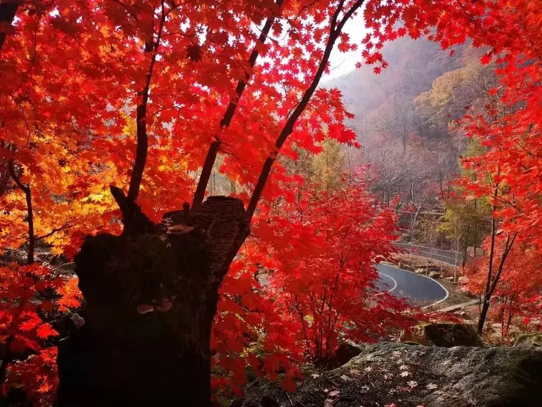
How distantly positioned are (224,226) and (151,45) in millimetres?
2037

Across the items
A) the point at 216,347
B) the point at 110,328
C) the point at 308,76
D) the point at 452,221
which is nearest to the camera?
the point at 110,328

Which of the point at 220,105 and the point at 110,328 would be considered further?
the point at 220,105

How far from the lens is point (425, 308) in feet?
44.0

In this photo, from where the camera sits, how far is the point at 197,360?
2.31 m

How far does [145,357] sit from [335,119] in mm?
3301

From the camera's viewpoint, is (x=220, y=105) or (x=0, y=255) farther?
(x=0, y=255)

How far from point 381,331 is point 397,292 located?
12.5 m

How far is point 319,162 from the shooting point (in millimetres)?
22516

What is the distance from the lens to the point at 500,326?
35.9 feet

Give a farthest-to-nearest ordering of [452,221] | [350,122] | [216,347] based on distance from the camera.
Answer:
1. [350,122]
2. [452,221]
3. [216,347]

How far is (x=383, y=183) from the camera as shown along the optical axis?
36500 millimetres

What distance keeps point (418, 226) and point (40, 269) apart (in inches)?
1208

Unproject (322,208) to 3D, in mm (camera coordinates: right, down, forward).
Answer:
(1010, 94, 5777)

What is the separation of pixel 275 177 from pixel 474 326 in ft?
35.2

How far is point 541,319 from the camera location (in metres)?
8.36

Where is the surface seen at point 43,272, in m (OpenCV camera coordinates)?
(-3.32, 1.00, 4.29)

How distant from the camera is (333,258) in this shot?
4.90 meters

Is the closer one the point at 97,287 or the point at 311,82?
the point at 97,287

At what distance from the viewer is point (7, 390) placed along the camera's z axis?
162 inches

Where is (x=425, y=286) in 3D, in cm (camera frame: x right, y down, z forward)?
(949, 511, 1809)

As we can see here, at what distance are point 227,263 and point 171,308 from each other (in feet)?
2.16

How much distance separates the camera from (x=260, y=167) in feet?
12.3
